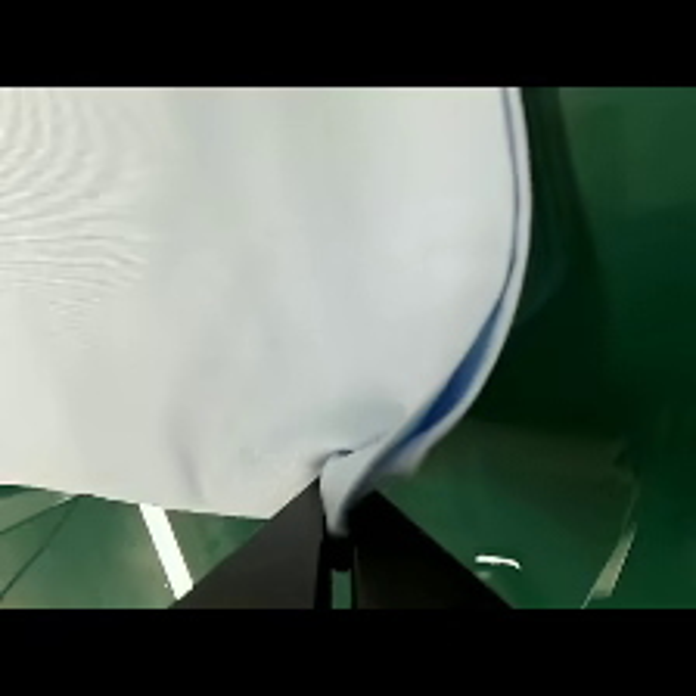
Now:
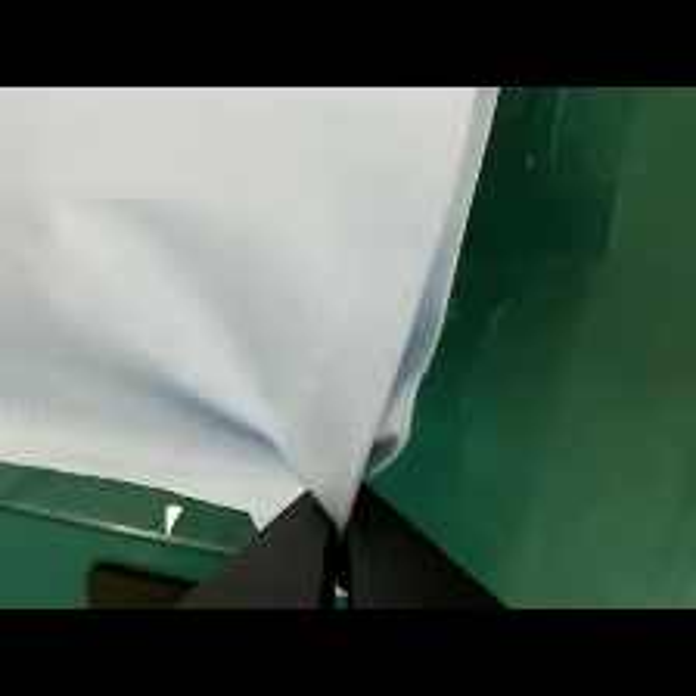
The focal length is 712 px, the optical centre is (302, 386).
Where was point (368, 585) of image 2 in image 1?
on the gripper
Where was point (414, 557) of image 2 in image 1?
on the gripper
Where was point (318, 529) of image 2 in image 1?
on the gripper
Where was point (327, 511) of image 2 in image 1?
on the gripper
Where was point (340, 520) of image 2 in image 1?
on the gripper
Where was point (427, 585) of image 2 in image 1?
on the gripper
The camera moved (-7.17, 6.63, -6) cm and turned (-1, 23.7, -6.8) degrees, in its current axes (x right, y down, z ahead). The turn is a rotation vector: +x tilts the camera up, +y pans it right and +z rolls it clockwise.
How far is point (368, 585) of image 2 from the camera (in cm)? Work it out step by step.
In image 1: it moves with the camera, so can't triangulate
Depth ≈ 11.8 cm
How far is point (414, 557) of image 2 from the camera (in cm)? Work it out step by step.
In image 1: it moves with the camera, so can't triangulate
Depth ≈ 12.0 cm
